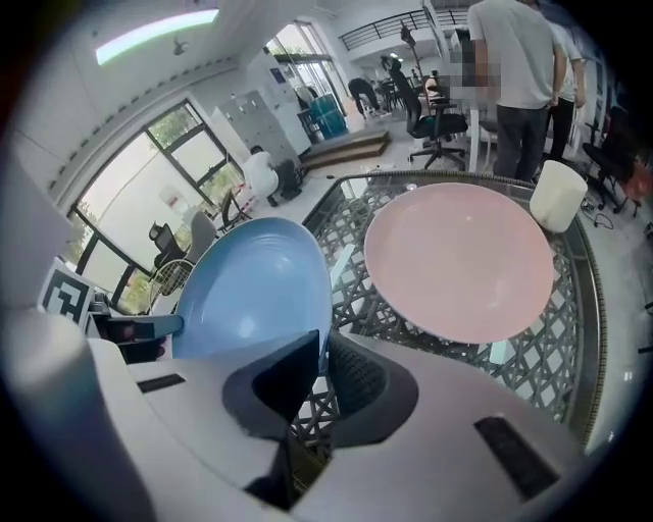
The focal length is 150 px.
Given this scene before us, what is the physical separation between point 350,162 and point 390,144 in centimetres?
71.1

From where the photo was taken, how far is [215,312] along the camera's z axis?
0.147m

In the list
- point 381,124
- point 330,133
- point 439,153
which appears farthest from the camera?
point 330,133

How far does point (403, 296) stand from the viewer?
170mm

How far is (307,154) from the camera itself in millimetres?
2783

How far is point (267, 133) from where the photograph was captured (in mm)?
2198

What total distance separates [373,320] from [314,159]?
315.9 cm

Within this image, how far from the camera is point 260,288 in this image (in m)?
0.151

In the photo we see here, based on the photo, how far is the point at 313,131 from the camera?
3371 mm

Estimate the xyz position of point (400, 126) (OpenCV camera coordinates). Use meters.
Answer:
(1.152, -2.031, 1.825)

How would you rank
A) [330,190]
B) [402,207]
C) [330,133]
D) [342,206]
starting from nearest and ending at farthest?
[402,207]
[342,206]
[330,190]
[330,133]

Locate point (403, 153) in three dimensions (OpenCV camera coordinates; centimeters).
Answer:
(100.6, -135.8, 165.9)

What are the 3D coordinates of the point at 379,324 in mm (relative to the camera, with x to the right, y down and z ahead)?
(71, 90, 192)

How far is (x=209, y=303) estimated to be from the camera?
150 millimetres

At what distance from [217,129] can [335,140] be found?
7.072 ft

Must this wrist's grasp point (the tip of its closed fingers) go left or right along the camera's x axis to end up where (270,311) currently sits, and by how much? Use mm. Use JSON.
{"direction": "left", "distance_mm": 47}

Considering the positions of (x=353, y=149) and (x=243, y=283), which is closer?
(x=243, y=283)

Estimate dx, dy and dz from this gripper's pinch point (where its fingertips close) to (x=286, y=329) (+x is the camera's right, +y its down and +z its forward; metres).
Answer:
(-0.029, 0.013, 0.024)

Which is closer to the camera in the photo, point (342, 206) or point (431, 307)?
point (431, 307)

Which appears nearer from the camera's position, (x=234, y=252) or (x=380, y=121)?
(x=234, y=252)

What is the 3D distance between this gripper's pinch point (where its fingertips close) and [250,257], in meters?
0.108

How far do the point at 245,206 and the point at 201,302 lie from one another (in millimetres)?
2764

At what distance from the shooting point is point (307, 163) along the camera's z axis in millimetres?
2698

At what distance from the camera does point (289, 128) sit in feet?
8.133

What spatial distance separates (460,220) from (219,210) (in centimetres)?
328.2

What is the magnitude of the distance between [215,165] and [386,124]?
3.087 meters

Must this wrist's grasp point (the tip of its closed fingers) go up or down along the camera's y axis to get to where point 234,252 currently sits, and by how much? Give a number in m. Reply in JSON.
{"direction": "up", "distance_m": 0.059}
